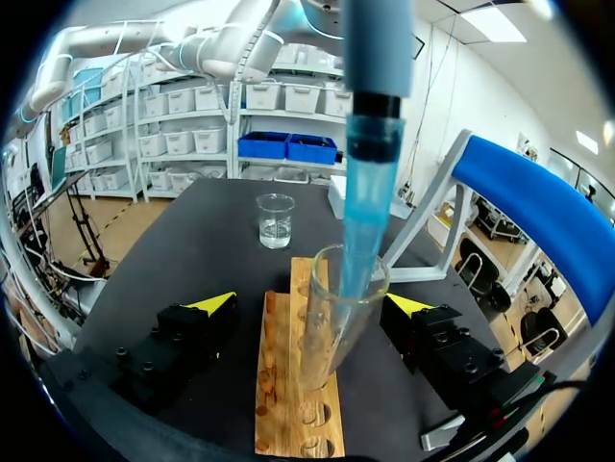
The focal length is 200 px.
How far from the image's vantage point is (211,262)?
0.31m

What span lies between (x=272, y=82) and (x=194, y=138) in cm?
87.8

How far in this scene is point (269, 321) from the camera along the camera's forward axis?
172 millimetres

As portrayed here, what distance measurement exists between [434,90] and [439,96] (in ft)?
0.34

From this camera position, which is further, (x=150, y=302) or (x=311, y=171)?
(x=311, y=171)

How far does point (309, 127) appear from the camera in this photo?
202.4 cm

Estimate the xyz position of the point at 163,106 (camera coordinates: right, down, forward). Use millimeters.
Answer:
(-1448, -1162, 1329)

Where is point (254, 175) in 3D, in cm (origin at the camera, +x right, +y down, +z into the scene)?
(-58.6, -50.4, 196.7)

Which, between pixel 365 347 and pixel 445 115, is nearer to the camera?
pixel 365 347

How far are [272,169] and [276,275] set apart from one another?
185.6 centimetres

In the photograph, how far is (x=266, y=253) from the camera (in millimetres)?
353

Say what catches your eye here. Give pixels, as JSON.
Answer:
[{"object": "clear test tube", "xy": [335, 322]}]

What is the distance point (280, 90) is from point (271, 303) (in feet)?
5.54

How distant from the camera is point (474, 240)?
173.5 centimetres

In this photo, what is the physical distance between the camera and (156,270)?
10.45 inches

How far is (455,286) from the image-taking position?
0.32m

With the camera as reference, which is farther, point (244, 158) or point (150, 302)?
point (244, 158)

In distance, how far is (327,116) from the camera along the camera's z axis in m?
1.47
